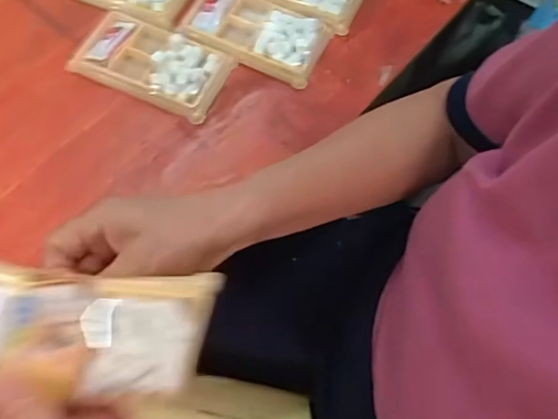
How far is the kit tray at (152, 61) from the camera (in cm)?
50.6
